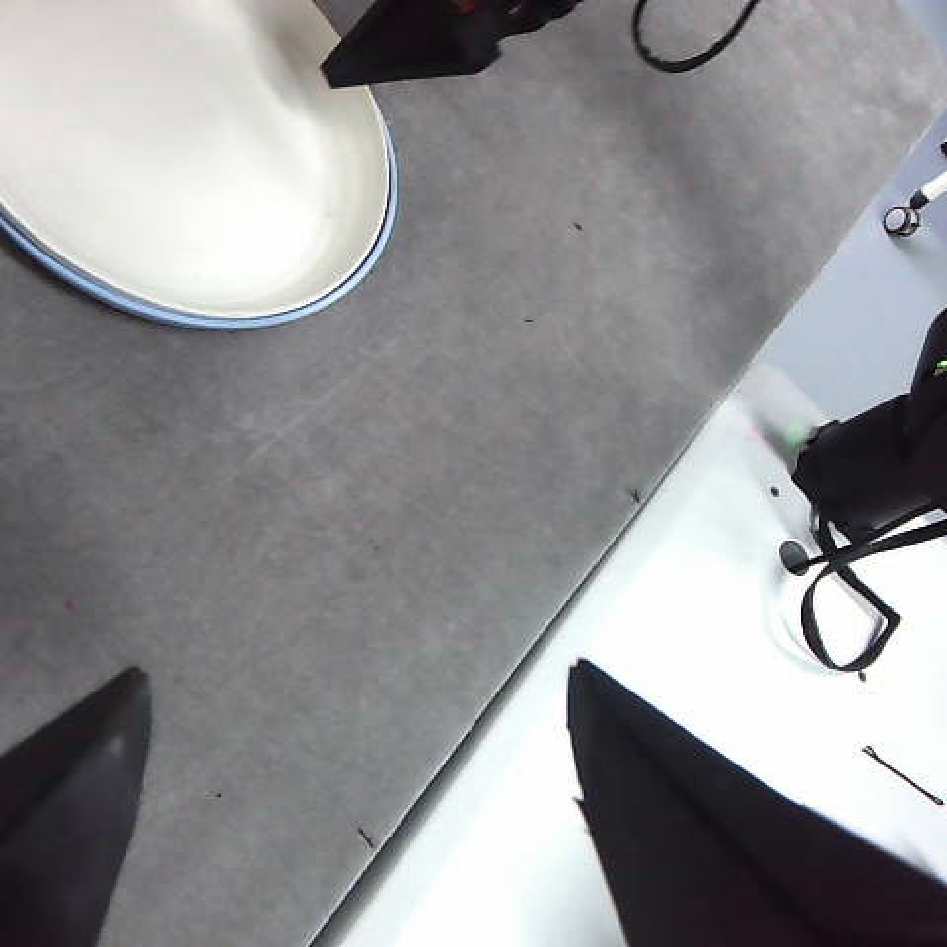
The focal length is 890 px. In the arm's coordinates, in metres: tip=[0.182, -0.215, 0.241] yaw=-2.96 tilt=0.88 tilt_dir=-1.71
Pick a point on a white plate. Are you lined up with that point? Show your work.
White plate: at (164, 148)
Going straight down, the gripper lands at: (134, 831)
Offset right in the image ≈ -0.022 m (as if seen from straight overhead; perspective puts the point's pixel right of the landing spot)
Offset up in the image ≈ 0.283 m
Image right, in the arm's axes = (cos(yaw), sin(yaw)) = (cos(-2.96), sin(-2.96)) = (-0.984, -0.181)
Image up, in the arm's axes = (-sin(yaw), cos(yaw)) = (0.181, -0.984)
Move = offset right × image right + offset up × image up = -0.022 × (-0.984, -0.181) + 0.283 × (0.181, -0.984) = (0.073, -0.274) m
Goal = tip + move = (0.182, -0.215) + (0.073, -0.274) = (0.255, -0.489) m
Distance to move = √(0.073² + (-0.274)²) = 0.284 m
Lined up (within 0.02 m)? 0.284 ≥ 0.02, so no
